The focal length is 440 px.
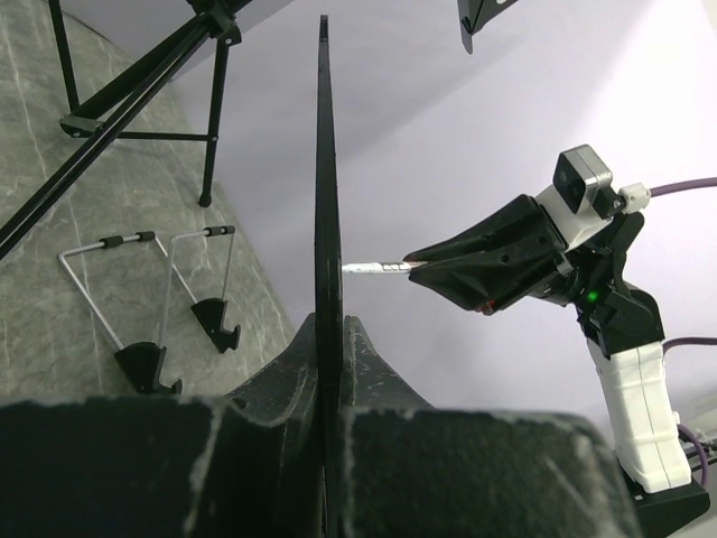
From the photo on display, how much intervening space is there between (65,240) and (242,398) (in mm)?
415

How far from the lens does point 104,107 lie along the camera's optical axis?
448mm

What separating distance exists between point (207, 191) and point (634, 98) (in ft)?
2.379

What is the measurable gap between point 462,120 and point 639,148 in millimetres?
304

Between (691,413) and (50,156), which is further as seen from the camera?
(691,413)

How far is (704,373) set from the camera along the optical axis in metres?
0.754

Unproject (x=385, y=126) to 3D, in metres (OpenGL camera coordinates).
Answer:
(0.053, 0.265, -0.797)

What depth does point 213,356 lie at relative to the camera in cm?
53.2

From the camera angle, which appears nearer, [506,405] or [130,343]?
[130,343]

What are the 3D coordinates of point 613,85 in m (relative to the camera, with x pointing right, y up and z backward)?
(0.439, 0.318, -0.742)

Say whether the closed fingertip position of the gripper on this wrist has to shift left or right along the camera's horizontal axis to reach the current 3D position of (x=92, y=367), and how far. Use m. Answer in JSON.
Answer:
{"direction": "left", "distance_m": 0.217}

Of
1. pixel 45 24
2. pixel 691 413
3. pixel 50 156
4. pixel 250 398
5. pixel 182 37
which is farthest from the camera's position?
pixel 691 413

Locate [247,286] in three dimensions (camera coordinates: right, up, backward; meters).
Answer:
(-0.178, -0.024, -0.712)

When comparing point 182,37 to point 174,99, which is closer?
point 182,37

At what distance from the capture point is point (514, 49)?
2.486ft

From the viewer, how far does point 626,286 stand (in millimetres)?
433

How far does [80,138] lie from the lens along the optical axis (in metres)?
0.494

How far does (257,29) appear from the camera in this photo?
815mm

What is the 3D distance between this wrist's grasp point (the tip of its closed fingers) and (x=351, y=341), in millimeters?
36

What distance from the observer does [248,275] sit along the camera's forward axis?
73.9 cm

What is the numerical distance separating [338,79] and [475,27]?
332 millimetres

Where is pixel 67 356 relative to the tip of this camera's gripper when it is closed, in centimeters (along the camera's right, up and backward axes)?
(-22.6, -5.1, -19.9)

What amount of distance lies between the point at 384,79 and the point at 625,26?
0.413 meters

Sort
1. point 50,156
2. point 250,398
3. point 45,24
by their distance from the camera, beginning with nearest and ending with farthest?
point 250,398, point 50,156, point 45,24

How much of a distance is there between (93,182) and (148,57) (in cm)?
15.6

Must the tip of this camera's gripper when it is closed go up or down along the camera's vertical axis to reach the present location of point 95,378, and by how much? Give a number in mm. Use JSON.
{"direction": "down", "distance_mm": 71}

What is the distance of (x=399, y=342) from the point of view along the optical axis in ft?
2.708
